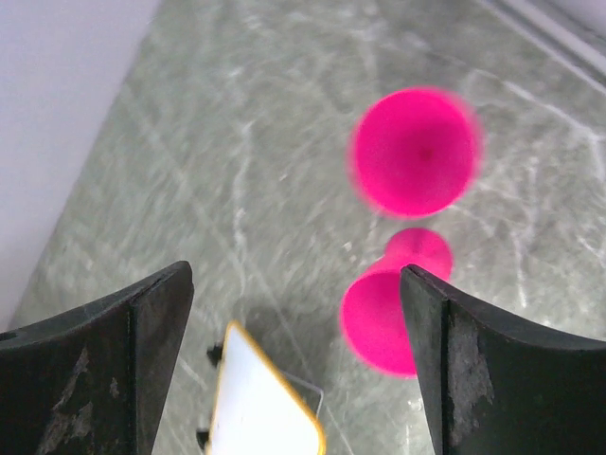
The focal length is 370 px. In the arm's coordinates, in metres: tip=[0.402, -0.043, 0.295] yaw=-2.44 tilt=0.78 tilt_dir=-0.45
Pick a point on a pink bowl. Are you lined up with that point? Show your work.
Pink bowl: at (415, 151)
Going straight down, the gripper lands at: (404, 197)
Error right in the picture ≈ 0.026 m
Error up in the picture ≈ 0.048 m
Picture right, in the arm's axes = (cos(yaw), sin(yaw)) = (cos(-2.44), sin(-2.44)) = (-0.764, -0.645)
Picture up, in the arm's axes = (-sin(yaw), cos(yaw)) = (0.645, -0.764)
Move = error right · picture right + error up · picture up = 0.026 · (-0.764, -0.645) + 0.048 · (0.645, -0.764) = (0.011, -0.053) m
Target = tip + move = (0.402, -0.043) + (0.011, -0.053) = (0.413, -0.096) m
Length of the move = √(0.011² + (-0.053)²) = 0.054 m
Lined up (within 0.02 m)? 0.054 ≥ 0.02, so no
